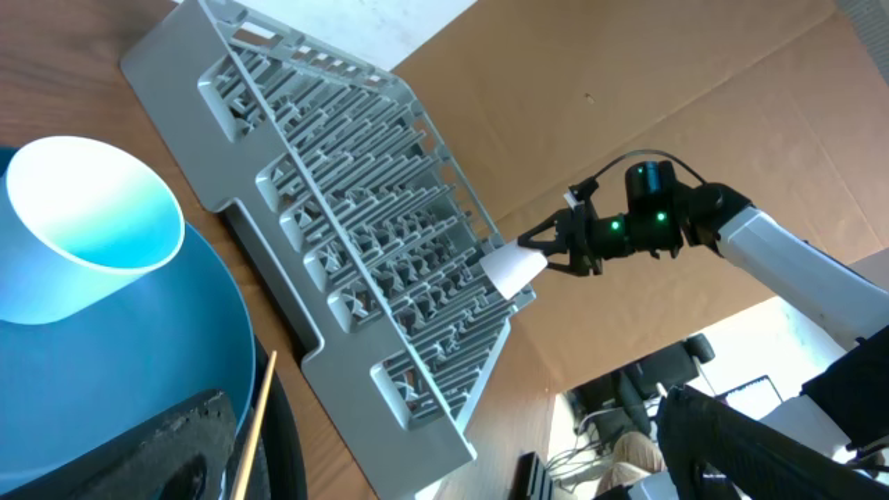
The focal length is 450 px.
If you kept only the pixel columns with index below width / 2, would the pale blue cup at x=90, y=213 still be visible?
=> Yes
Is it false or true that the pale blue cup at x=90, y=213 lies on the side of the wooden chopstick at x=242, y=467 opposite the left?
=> False
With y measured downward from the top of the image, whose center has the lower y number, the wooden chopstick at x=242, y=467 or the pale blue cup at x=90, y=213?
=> The pale blue cup
